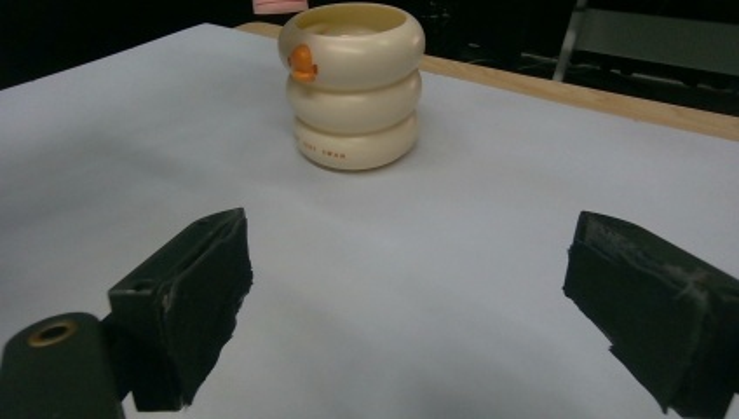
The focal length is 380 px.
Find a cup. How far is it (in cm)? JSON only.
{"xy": [352, 82], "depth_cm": 23.9}
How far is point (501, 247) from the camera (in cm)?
23.0
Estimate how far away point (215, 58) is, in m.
0.478
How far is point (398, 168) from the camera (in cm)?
29.3
